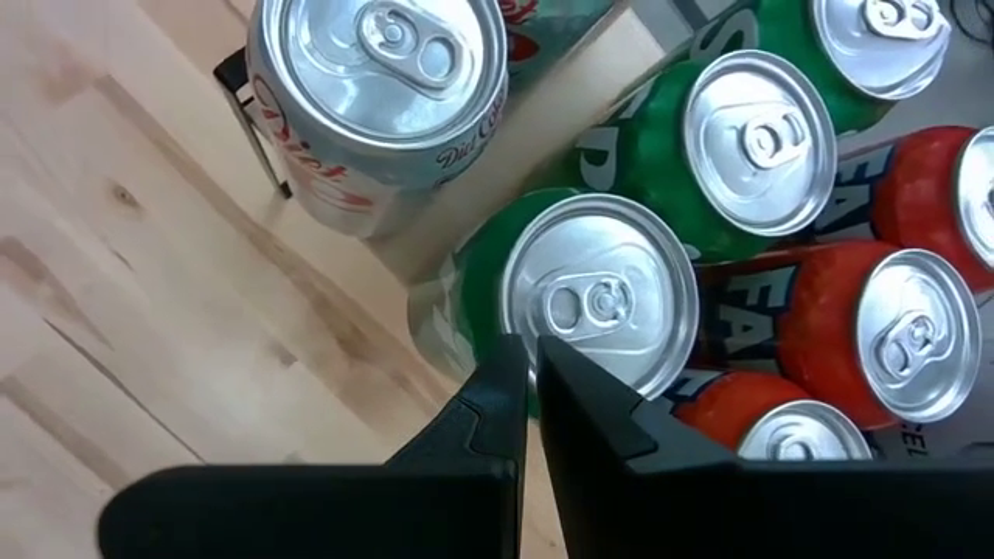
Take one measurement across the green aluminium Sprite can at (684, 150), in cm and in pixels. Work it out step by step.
Actual size ≈ 6.0 cm
Edge pixels: (638, 91), (763, 249)
Size in the image = sqrt((763 - 638)^2 + (249 - 91)^2) = 201 px
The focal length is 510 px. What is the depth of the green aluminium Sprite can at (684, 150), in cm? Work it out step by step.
Distance = focal length * actual size / size in the image = 510 * 6.0 / 201 = 15.2 cm
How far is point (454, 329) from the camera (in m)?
0.139
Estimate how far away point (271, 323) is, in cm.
34.8
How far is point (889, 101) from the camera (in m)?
0.163
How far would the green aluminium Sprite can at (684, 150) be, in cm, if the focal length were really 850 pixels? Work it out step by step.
Distance = focal length * actual size / size in the image = 850 * 6.0 / 201 = 25.4 cm
